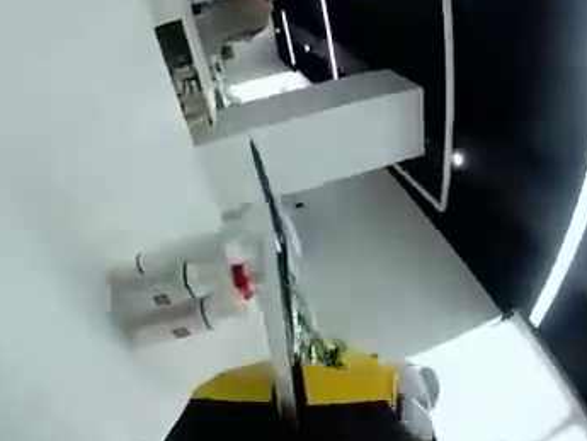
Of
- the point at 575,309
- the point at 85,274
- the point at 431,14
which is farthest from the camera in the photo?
the point at 431,14

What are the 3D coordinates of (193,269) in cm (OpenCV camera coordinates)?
(-9.1, 4.6, 31.8)

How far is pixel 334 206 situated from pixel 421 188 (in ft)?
3.19

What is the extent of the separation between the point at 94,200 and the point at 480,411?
2.74 meters

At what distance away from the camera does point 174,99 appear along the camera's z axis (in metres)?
0.95

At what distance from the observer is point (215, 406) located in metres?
0.08

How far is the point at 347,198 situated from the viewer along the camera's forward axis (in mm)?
3893

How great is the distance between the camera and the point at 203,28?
2.91 meters

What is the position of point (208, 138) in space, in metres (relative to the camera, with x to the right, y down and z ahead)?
(-0.682, -0.650, 2.780)

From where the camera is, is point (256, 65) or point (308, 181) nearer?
point (308, 181)

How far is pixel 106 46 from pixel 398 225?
3.35 metres

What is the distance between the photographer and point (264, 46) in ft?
16.54

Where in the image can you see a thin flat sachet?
(276, 261)

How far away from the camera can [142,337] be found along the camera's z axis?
0.33m

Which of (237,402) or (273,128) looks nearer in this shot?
(237,402)

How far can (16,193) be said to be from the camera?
0.20 metres

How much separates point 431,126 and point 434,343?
6.383ft

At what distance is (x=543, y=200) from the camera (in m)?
2.18
